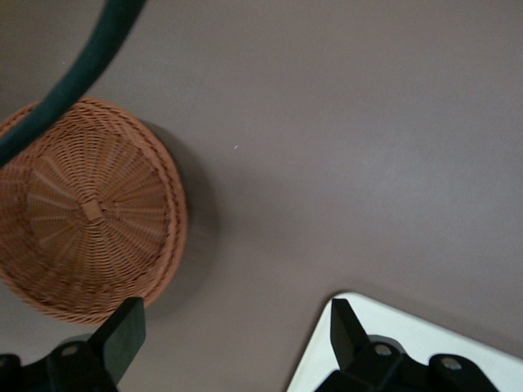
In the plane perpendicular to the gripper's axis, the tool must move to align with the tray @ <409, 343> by 0.21 meters to the right and 0.18 meters down.
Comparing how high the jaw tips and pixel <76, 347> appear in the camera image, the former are higher.
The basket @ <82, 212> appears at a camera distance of 0.44 meters.
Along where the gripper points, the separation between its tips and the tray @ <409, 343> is 0.23 meters.
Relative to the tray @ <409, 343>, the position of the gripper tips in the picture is higher.
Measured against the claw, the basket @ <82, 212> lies left.
